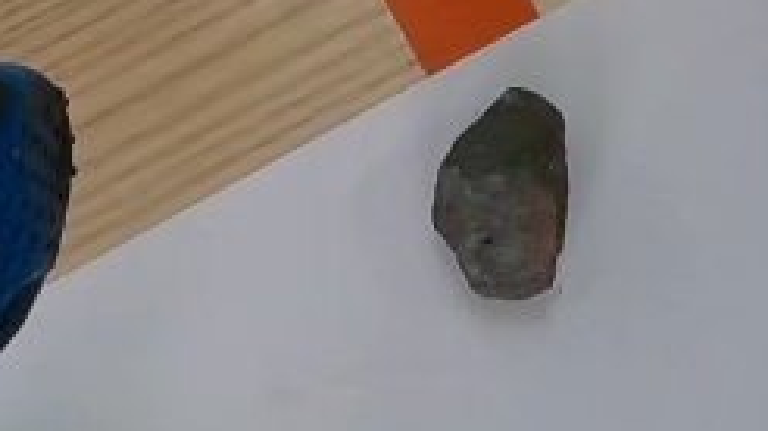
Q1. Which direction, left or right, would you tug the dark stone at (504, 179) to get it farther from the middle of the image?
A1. Right

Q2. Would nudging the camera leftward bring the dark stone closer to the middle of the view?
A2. No

